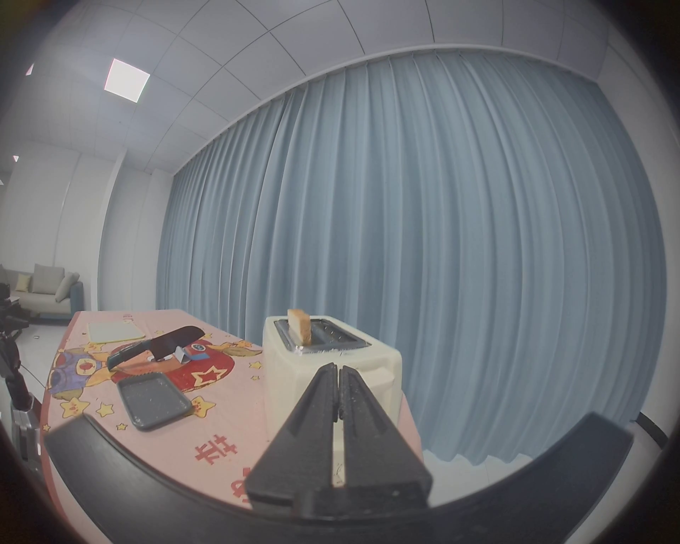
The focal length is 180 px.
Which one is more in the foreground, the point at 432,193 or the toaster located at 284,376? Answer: The toaster located at 284,376
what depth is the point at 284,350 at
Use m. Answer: Around 0.170 m
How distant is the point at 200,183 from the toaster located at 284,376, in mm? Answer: Around 2818 mm
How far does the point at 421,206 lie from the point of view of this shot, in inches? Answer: Around 31.8 in
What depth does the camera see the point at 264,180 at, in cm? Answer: Around 124.1 cm
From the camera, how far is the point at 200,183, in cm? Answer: Around 192.1 cm
